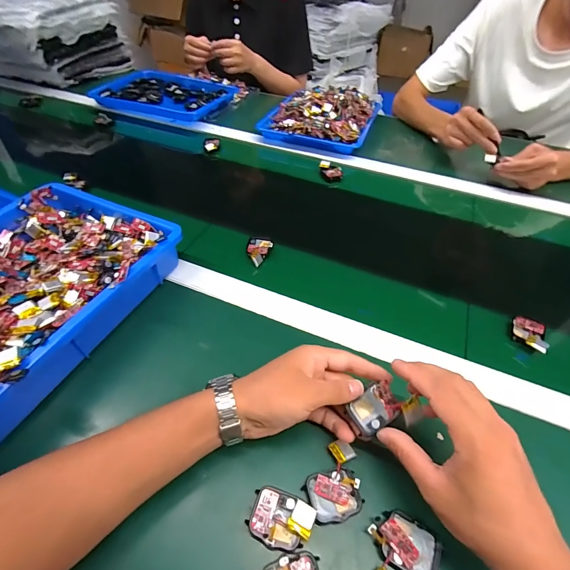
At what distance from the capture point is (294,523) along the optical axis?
26.2 centimetres

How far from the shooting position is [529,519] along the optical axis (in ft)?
0.686

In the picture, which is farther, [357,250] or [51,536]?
[357,250]

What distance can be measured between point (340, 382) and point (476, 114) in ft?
2.013

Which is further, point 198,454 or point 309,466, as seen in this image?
point 309,466

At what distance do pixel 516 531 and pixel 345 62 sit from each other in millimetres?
1571

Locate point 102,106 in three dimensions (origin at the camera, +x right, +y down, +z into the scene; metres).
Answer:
(-0.445, -0.434, 0.800)

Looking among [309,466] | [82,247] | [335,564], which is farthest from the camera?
[82,247]

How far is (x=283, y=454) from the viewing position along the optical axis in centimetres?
31.6

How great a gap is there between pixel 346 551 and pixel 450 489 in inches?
4.10

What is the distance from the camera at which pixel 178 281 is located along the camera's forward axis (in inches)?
17.61

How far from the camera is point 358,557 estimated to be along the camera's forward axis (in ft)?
0.868

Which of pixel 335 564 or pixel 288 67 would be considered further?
pixel 288 67

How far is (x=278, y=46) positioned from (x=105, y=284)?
95.9 cm

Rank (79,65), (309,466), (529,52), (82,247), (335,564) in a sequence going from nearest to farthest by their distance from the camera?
(335,564), (309,466), (82,247), (529,52), (79,65)

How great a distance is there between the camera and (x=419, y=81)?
2.736ft

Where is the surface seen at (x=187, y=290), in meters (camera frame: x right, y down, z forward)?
(-0.130, 0.008, 0.439)

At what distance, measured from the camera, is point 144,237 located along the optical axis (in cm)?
42.2

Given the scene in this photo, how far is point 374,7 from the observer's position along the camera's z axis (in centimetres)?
123.2

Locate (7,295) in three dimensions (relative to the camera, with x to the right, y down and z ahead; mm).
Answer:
(-285, 10, 337)

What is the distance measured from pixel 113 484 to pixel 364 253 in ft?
3.307

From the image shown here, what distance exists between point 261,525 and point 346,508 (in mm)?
72

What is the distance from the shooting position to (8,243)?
0.428 meters
